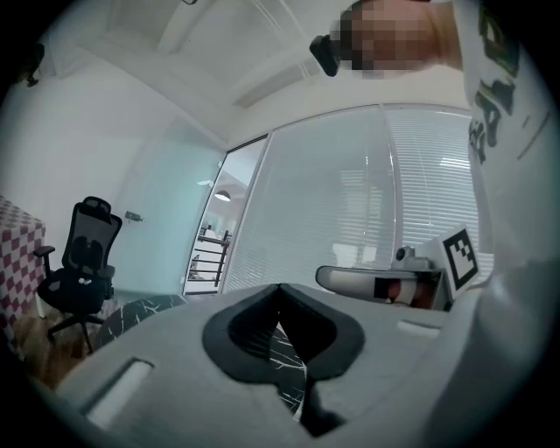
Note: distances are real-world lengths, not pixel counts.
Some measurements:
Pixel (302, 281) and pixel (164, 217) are 167 cm apart.
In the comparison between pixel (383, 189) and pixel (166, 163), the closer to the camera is pixel (383, 189).
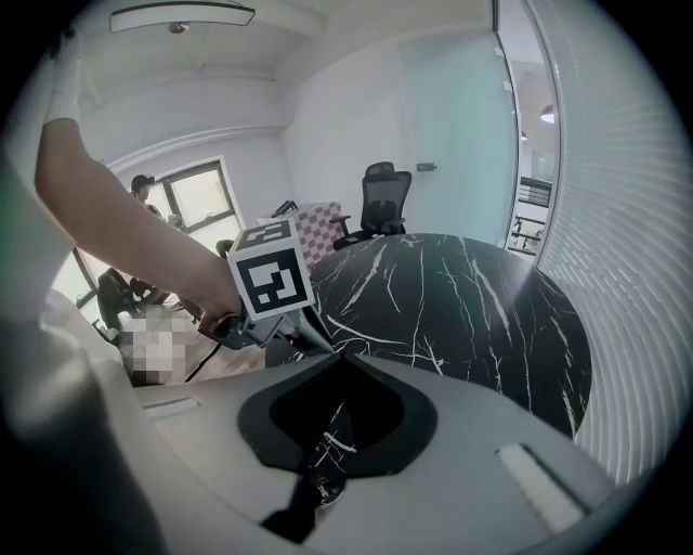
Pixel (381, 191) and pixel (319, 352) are 157 cm apart.
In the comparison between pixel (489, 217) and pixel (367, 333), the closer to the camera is pixel (367, 333).
